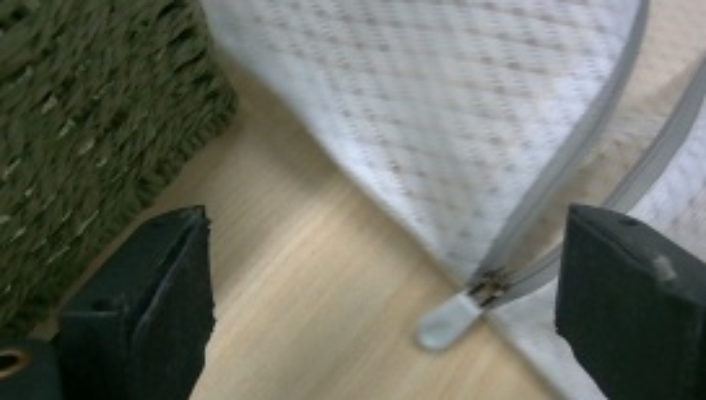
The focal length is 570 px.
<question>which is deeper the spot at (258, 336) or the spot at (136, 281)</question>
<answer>the spot at (258, 336)</answer>
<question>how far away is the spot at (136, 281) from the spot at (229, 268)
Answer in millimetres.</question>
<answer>~88 mm</answer>
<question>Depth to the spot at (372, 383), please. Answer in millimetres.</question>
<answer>~152 mm</answer>
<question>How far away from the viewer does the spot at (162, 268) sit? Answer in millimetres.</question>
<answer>~77 mm</answer>
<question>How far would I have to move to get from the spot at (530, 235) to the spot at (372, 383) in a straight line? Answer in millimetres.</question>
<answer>~63 mm</answer>
